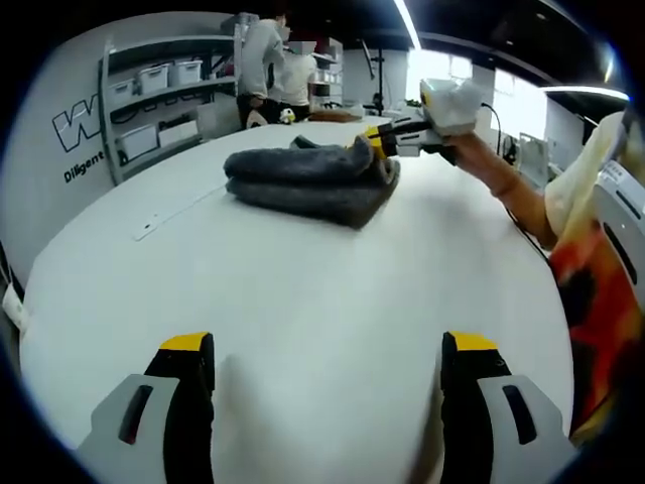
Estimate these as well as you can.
> Please estimate how far point (302,389) lies from the white table near (302,303). Reply in plain English.
Estimated: 7.1 centimeters.
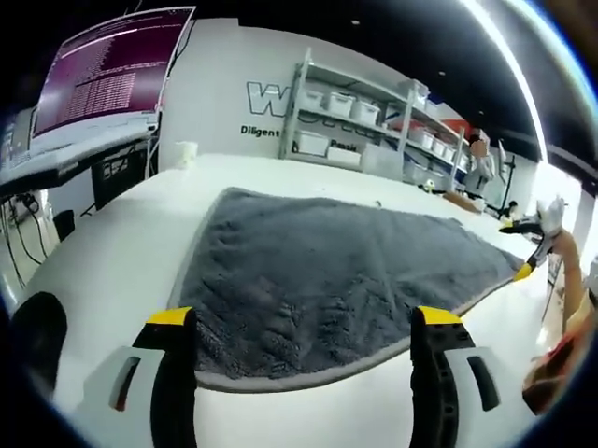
> Please estimate how far the grey fleecy towel near (336,280) lies from point (379,152). Reply in plain English.
Estimated: 205.7 centimeters.
